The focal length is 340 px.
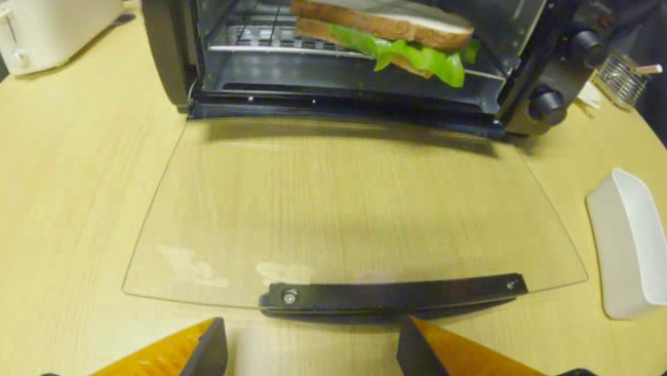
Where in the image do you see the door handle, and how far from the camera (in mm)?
(393, 294), 157 mm

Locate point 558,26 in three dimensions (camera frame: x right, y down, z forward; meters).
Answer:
(0.161, -0.131, 0.170)

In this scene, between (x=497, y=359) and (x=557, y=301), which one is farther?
(x=557, y=301)

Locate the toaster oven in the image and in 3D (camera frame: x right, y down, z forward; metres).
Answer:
(351,104), at (0.015, -0.076, 0.258)

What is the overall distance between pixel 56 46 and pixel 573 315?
61.2cm

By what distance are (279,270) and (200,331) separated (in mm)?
64

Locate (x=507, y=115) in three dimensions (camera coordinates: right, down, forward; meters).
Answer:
(0.149, -0.071, 0.255)

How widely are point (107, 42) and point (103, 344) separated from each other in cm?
44.5

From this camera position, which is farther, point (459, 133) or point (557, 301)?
point (459, 133)

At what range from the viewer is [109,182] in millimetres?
203

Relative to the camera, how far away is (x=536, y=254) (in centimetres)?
19.8

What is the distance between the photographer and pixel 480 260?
19.3cm

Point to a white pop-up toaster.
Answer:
(53, 11)

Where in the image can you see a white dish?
(632, 241)

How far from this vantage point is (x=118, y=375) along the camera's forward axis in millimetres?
76

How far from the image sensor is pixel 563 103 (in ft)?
0.72

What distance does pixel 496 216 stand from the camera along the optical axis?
8.68 inches

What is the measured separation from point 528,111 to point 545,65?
52 mm

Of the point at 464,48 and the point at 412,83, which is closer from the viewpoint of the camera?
the point at 464,48

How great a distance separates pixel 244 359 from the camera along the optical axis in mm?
142

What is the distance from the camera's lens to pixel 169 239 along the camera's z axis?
0.597ft
